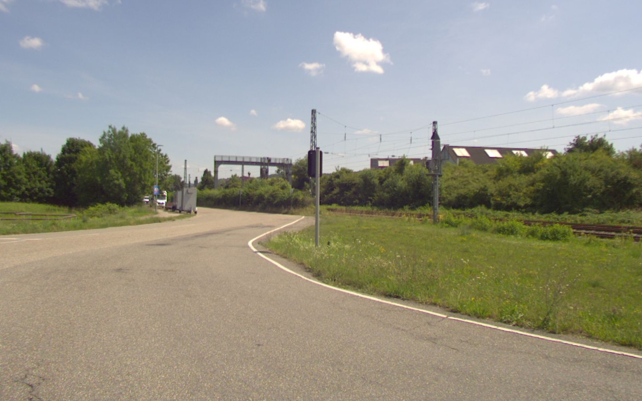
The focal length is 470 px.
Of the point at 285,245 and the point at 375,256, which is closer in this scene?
the point at 375,256

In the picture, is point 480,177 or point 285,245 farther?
point 480,177

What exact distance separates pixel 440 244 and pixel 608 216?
28.4 meters

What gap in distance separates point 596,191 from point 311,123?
87.6 feet

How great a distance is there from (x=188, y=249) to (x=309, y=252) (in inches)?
159

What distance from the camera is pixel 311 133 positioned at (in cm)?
4852

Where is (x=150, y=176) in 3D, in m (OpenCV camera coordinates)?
(-20.05, -2.77, 53.13)

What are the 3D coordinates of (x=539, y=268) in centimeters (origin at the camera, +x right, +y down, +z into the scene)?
(506, 152, 1153)

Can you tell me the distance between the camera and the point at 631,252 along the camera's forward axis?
18.7 m

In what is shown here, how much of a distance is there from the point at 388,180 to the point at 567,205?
92.9ft

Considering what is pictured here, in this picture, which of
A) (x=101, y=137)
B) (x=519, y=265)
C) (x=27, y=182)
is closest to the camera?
(x=519, y=265)

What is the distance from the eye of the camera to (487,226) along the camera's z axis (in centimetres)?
2851

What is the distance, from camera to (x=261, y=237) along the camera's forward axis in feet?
63.1

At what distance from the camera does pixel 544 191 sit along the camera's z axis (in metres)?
47.0

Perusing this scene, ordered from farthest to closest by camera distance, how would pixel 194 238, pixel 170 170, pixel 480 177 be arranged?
pixel 170 170 > pixel 480 177 > pixel 194 238

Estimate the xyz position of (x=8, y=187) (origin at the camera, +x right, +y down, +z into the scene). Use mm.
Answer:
(-45638, -1755, 63922)

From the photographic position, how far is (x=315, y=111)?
48496mm

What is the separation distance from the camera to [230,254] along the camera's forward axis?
12.2 metres

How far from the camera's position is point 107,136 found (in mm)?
52119

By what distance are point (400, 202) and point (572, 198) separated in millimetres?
24322

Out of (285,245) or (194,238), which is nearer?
(285,245)

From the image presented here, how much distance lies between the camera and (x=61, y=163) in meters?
66.6

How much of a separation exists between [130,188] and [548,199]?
4718 centimetres
